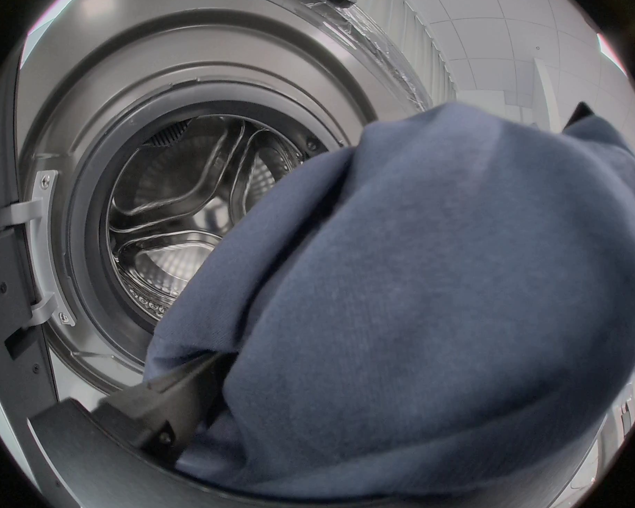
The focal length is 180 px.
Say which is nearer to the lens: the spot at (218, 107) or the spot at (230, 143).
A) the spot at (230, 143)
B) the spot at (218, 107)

B)

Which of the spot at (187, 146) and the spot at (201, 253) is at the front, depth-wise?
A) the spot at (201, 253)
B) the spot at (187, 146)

B)

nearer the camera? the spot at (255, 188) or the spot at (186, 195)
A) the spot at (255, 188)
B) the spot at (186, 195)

B)

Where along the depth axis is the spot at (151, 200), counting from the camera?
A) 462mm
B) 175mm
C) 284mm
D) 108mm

C)

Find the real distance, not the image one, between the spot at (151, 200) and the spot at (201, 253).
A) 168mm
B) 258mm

A)

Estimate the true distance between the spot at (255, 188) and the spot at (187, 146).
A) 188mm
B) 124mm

A)

